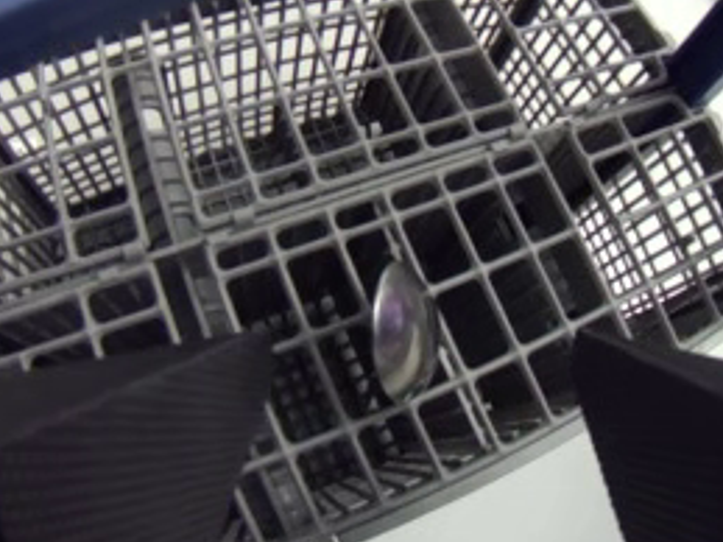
What's the straight distance from the spot at pixel (x=699, y=291) over to the basket at (x=478, y=174)? 2.8 inches
Give the depth of the spot at pixel (x=481, y=275) relative to the camera. 5.8 inches
Of the spot at pixel (x=431, y=12) and the spot at pixel (x=138, y=74), which is a longer way from the camera? the spot at pixel (x=431, y=12)
Measure the spot at pixel (x=481, y=275) to the spot at pixel (x=87, y=79), straight line. 4.4 inches
Distance from camera to the basket at (x=478, y=174): does it exceed 10 inches? no
Work out how far the spot at pixel (x=87, y=79) is from the camera's viewpoint. 5.9 inches
If you stretched a string from the spot at pixel (x=503, y=96) straight to the spot at pixel (x=138, y=74), how long would it be? 3.8 inches
What's the range from the camera to the spot at pixel (x=593, y=76)? 6.6 inches
